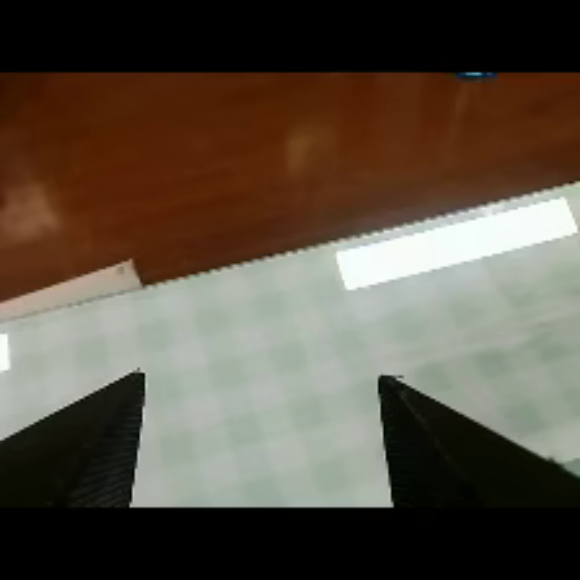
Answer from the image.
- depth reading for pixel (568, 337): 30.0 inches
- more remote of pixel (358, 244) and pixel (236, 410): Pixel (358, 244)
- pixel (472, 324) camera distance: 30.5 inches
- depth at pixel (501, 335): 30.1 inches
